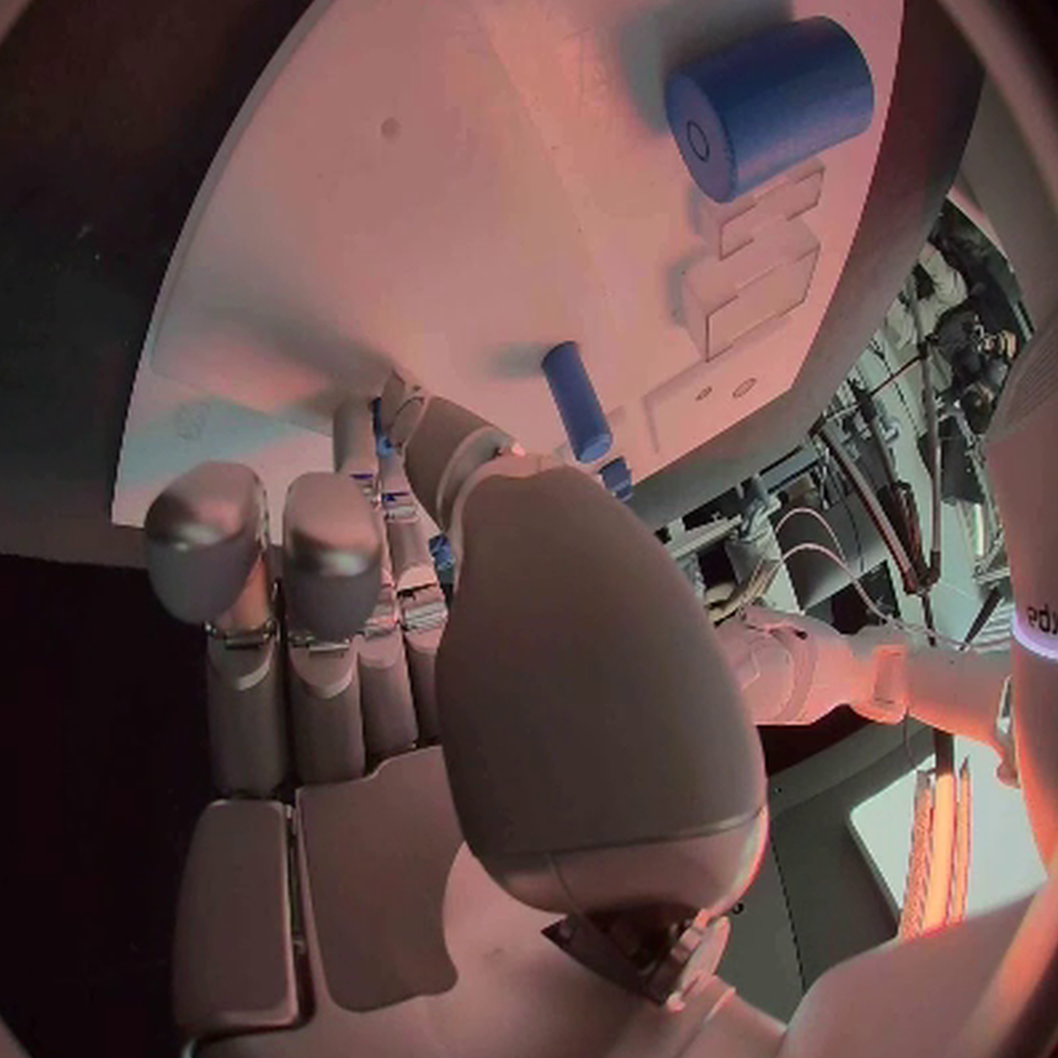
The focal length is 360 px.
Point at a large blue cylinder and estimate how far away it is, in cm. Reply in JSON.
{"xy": [587, 427], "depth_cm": 12.5}
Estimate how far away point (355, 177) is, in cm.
6.7
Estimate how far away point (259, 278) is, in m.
0.075
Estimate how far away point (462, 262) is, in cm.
9.7
